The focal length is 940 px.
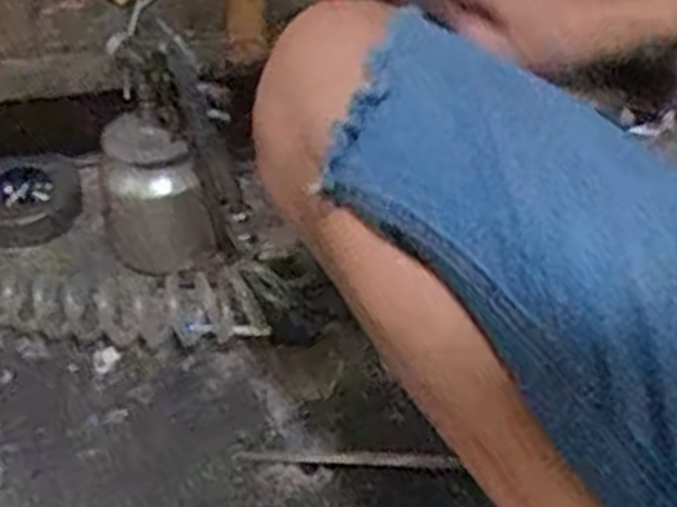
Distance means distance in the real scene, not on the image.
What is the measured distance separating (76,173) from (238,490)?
1.300 ft

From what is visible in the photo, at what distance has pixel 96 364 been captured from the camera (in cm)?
77.0

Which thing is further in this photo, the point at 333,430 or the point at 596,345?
the point at 333,430

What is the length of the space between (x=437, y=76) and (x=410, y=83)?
0.019 m

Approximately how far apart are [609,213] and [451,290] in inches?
3.24

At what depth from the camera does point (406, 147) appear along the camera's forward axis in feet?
1.475

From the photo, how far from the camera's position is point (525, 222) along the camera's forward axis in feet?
1.442

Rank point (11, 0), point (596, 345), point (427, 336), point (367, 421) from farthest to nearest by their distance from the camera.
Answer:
point (11, 0)
point (367, 421)
point (427, 336)
point (596, 345)

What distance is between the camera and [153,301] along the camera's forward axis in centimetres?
80.6

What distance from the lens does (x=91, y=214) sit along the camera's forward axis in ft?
2.898

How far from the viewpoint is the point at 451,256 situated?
17.50 inches

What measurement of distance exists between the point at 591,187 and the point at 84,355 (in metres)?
0.480

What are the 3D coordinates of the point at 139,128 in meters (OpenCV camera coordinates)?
(-0.167, -0.105, 0.784)

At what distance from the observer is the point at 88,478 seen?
69.8cm

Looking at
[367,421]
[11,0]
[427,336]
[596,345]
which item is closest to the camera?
[596,345]

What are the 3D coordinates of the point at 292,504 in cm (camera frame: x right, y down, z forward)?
(-3.4, 18.2, 68.2)

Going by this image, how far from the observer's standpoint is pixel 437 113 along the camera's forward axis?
0.461m

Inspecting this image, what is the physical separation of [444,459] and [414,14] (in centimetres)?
33.3

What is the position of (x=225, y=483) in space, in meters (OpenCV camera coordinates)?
(-0.083, 0.170, 0.694)

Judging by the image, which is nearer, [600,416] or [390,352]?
[600,416]

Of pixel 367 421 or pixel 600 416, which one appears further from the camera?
pixel 367 421

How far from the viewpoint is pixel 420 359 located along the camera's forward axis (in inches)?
19.65

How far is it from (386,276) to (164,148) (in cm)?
35.5
